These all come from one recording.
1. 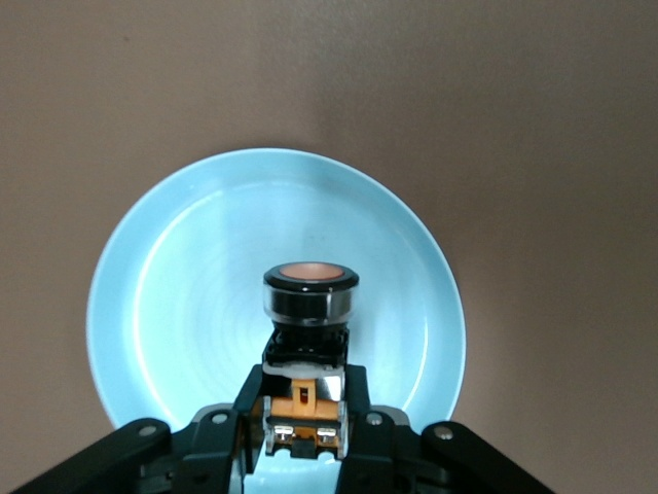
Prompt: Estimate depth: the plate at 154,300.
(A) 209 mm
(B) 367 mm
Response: (A)

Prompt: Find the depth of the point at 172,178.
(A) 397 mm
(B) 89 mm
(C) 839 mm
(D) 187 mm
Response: (D)

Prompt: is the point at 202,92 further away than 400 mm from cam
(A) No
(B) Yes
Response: (A)

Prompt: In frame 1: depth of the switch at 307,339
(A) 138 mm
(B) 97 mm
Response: (A)

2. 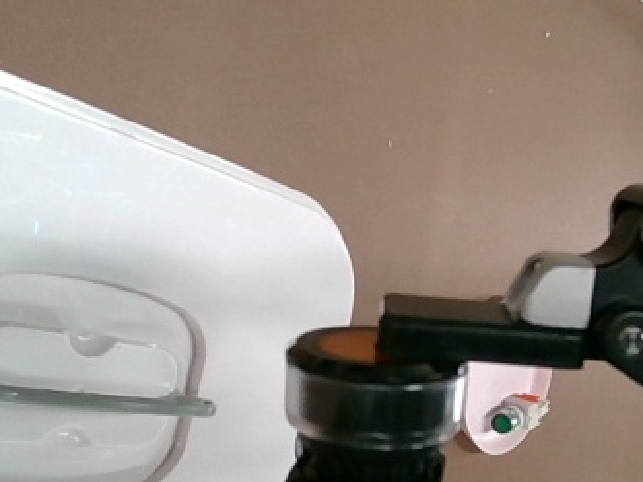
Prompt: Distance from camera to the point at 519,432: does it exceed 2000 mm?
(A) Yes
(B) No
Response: (B)

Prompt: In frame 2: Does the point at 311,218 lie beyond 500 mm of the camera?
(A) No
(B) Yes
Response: (A)

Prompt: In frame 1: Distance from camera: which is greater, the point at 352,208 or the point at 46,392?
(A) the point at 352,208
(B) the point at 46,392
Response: (B)

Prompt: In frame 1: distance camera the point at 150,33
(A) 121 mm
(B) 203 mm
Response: (B)

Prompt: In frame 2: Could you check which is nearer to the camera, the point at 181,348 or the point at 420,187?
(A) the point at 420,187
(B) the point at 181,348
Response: (B)

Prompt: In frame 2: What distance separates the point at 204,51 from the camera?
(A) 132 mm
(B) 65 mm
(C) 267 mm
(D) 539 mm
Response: (D)

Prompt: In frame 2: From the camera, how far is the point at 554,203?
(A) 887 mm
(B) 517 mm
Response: (A)

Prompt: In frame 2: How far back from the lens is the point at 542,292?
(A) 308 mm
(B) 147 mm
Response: (B)

